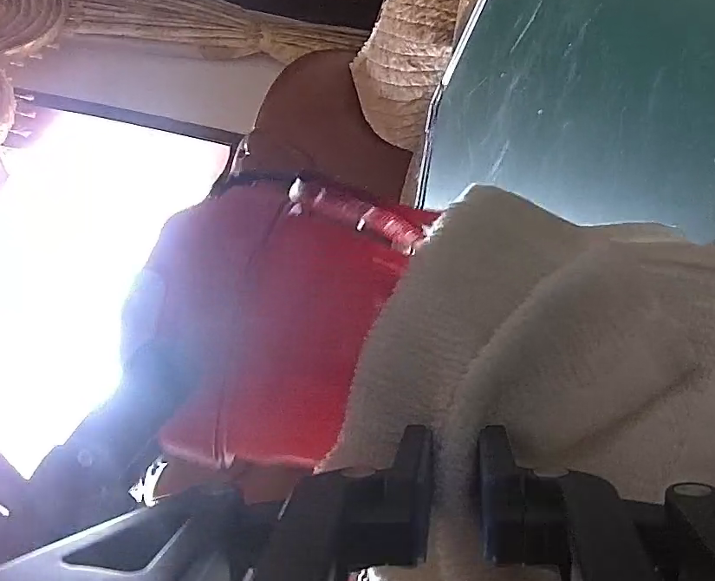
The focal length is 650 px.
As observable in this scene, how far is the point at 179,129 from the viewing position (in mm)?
2518

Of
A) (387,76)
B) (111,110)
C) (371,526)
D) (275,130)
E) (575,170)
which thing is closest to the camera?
(371,526)

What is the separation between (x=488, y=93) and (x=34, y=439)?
2598 mm

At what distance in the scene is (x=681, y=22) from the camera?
0.20 metres

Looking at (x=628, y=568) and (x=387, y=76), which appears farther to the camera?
(x=387, y=76)

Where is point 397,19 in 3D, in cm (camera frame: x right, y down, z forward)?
(7.8, -64.2, 143.3)

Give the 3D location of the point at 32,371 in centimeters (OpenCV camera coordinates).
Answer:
(-142.1, 33.1, 252.3)

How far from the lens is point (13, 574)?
6.2 centimetres

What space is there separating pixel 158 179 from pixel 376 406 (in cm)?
270.6

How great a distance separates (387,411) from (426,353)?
0.57 inches

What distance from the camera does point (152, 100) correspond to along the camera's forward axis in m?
2.54

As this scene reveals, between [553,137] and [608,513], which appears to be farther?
[553,137]

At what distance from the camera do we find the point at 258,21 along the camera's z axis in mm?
2633

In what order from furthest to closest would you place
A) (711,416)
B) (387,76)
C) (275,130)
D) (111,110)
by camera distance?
(111,110)
(275,130)
(387,76)
(711,416)

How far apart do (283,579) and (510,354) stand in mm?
69

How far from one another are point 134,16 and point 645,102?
279.0 cm

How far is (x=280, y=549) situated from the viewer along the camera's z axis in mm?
72

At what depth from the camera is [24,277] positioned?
2.59 meters

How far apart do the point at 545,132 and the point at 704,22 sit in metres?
0.15

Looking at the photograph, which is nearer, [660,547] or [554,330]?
[660,547]

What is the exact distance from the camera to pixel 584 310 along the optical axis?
0.12 m

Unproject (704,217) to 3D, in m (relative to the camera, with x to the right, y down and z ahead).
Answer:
(0.099, -0.022, 0.166)

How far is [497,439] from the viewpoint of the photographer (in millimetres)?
108
